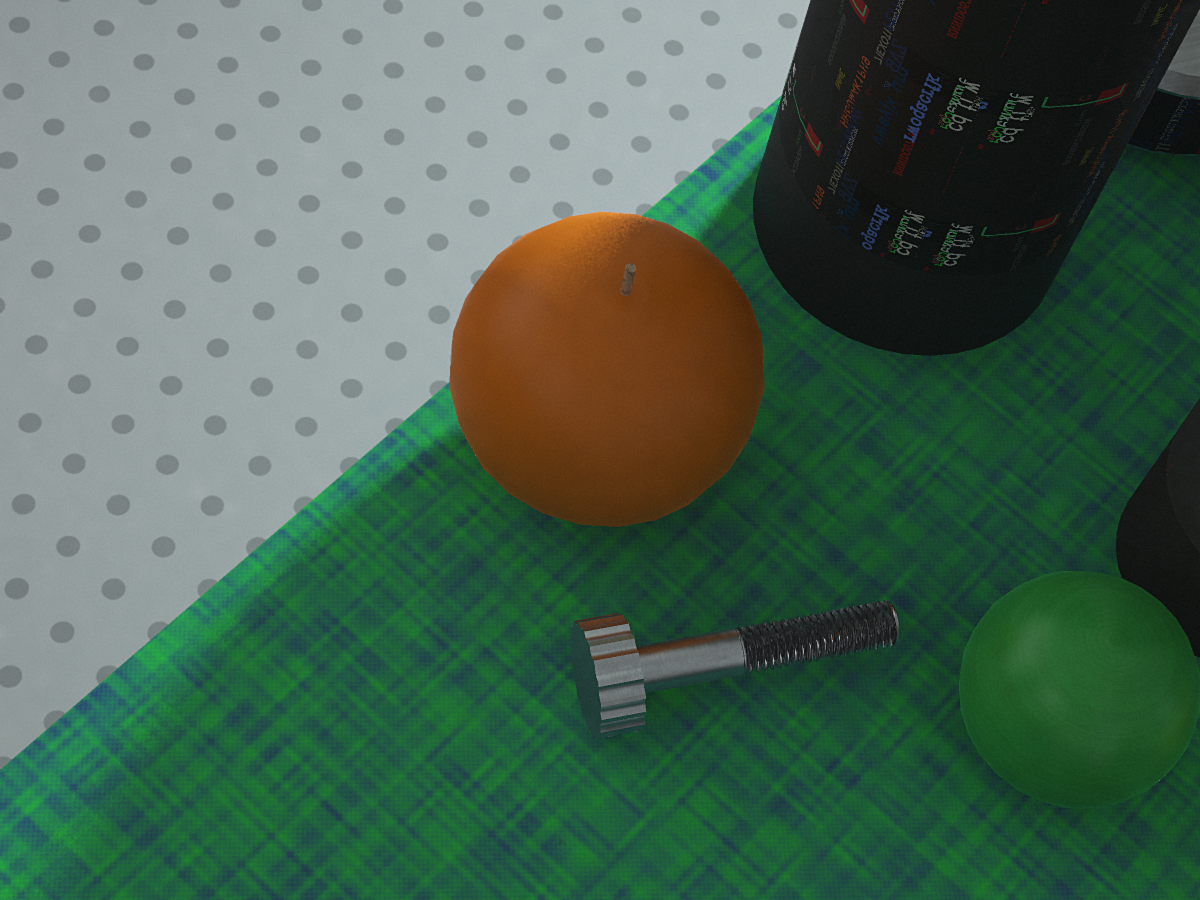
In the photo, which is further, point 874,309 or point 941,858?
point 874,309

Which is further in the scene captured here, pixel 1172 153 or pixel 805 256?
pixel 1172 153

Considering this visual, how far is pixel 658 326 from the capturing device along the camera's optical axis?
0.53 metres

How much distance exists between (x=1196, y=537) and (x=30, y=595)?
1153 millimetres

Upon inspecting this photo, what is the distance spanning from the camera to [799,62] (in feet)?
1.89

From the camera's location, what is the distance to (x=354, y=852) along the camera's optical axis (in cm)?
53.2

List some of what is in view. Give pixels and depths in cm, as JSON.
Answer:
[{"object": "bolt", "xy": [707, 657], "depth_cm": 54.5}]

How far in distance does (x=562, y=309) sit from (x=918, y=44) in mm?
102

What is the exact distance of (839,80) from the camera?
1.802 feet

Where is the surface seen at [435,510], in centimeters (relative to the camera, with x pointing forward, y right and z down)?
(57.7, -4.2, 1.5)

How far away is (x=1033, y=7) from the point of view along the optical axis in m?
0.49

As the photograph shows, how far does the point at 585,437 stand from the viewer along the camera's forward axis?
1.729 feet

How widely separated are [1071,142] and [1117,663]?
12.3cm

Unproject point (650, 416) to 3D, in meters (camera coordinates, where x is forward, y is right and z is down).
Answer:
(0.526, 0.012, -0.008)

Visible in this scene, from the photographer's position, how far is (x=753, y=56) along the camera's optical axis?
1869 mm

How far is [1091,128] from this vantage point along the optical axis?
53.4 centimetres

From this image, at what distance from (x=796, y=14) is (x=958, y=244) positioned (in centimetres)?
136.5
